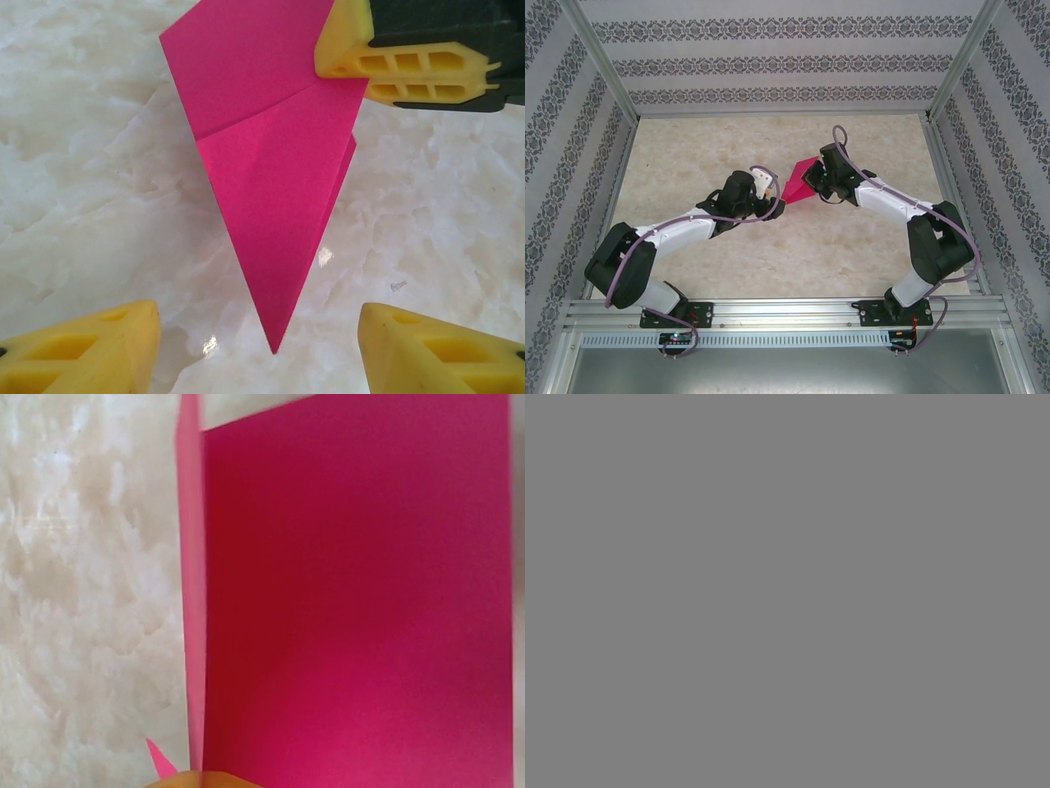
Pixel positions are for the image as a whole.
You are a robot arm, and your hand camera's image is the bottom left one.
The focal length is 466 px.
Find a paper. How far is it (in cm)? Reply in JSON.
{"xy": [353, 603], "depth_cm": 17.1}
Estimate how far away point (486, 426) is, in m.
0.148
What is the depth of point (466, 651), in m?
0.158
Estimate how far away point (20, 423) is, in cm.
34.6
